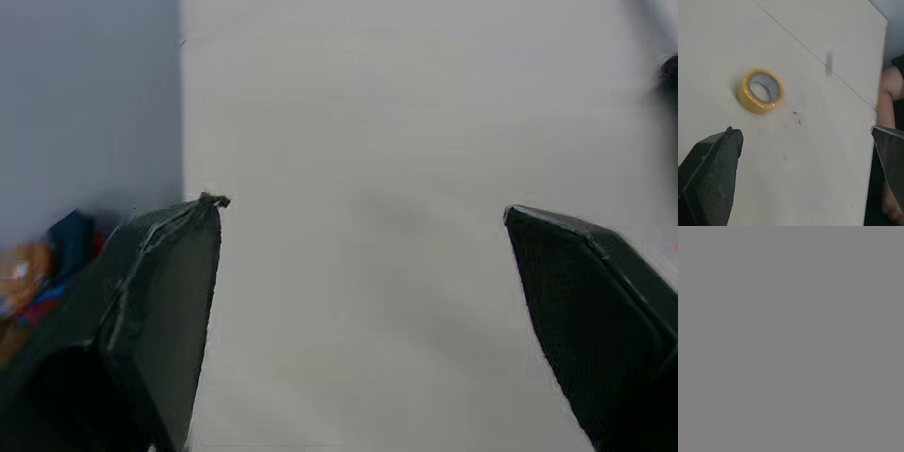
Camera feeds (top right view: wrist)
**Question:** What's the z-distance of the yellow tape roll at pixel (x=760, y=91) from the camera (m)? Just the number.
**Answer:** 0.196

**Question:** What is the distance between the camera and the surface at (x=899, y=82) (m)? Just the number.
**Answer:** 0.489

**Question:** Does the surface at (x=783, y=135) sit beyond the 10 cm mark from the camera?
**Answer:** Yes.

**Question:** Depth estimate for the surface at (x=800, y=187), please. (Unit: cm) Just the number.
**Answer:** 19.0

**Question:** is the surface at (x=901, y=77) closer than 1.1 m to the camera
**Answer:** Yes.

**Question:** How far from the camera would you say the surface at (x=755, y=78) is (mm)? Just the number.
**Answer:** 190

